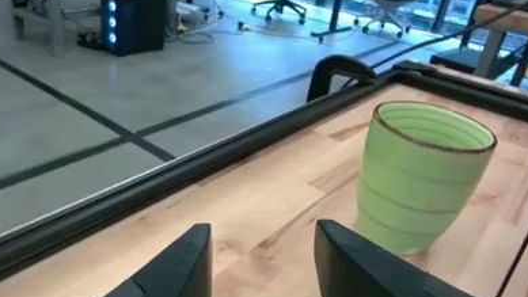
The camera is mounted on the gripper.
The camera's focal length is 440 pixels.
Would the hand remain short of the green mug @ (429,147) following a 32 centimetres forward move along its axis? Answer yes or no. no
My fingers vs the green mug @ (429,147): how far apart, left to right? To be in line with the green mug @ (429,147), the fingertips should slide 13.0 centimetres to the right.
